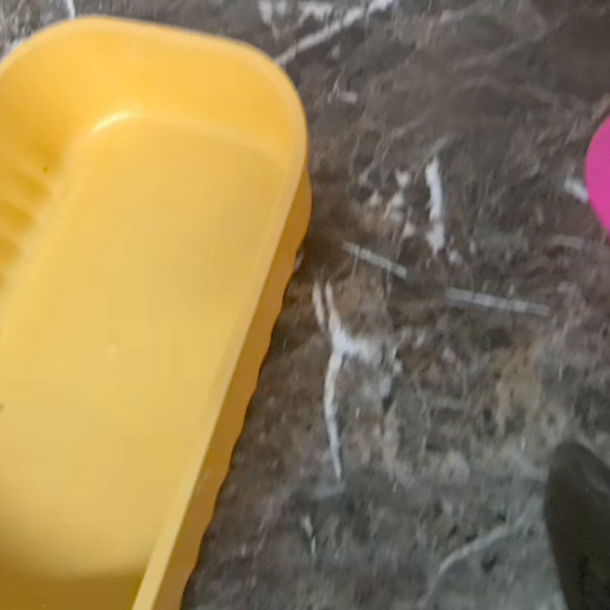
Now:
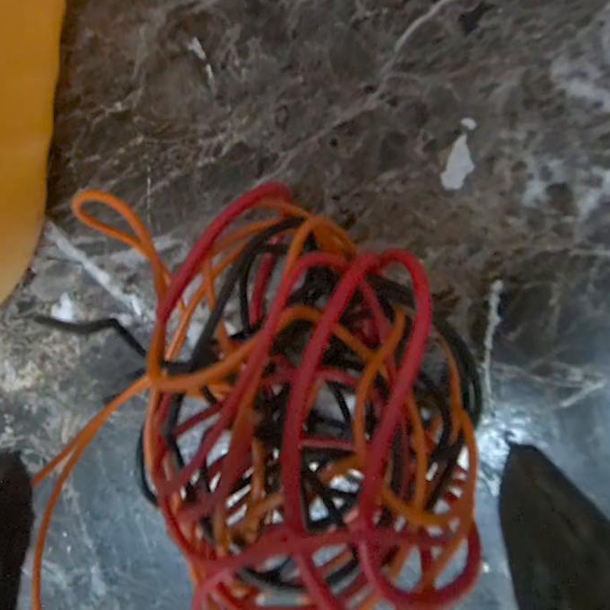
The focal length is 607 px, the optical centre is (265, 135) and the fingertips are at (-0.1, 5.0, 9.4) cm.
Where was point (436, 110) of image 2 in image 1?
out of view
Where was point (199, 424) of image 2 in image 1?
out of view
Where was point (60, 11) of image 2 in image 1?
[225, 471]
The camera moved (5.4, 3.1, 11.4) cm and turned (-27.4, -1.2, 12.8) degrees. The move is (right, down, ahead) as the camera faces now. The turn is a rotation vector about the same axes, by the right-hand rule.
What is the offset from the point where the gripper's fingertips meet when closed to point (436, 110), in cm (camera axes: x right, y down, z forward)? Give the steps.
Same point in image 1: out of view, so can't triangulate
Depth: about 13.1 cm
Right of the camera = (x - centre x) * depth / focal length = (436 - 265) * 13.1 / 607 = 3.7 cm
Down from the camera = (y - centre y) * depth / focal length = (110 - 135) * 13.1 / 607 = -0.5 cm
From the fingertips = (right, down, depth) - fingertips = (3.7, -0.5, 13.1) - (-0.1, 5.0, 9.4) = (3.8, -5.5, 3.7) cm
Between the fingers? no
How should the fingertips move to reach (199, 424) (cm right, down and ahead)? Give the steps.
Same point in image 1: out of view, so can't triangulate
Depth: about 12.3 cm
Right of the camera: about -1.3 cm
Down from the camera: about 5.5 cm
From the fingertips = (right, down, depth) - fingertips = (-1.3, 5.5, 12.3) - (-0.1, 5.0, 9.4) = (-1.2, 0.5, 2.9) cm
Between the fingers? no
